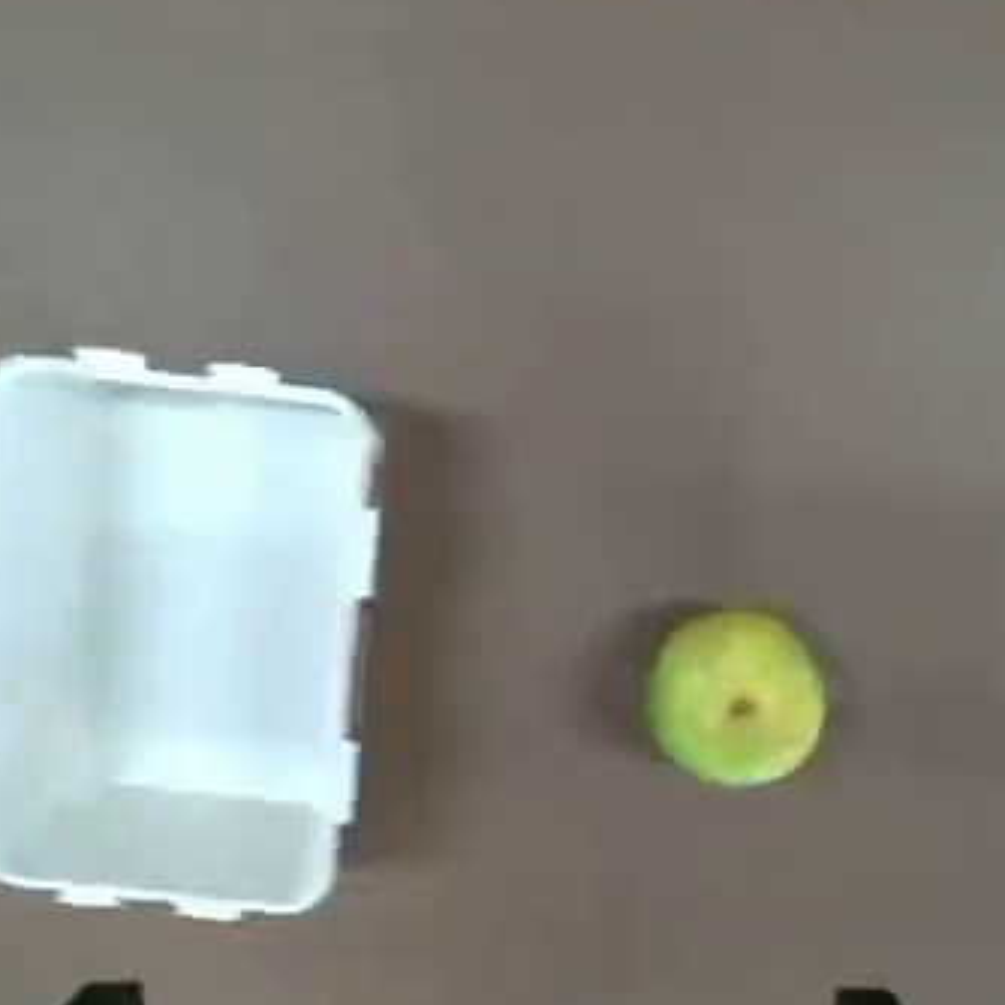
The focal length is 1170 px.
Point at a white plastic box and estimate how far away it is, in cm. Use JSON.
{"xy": [76, 606], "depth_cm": 53.9}
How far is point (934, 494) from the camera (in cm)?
56.4
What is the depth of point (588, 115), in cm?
52.4
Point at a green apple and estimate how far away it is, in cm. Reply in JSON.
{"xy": [738, 696], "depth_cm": 51.4}
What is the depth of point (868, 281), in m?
0.54
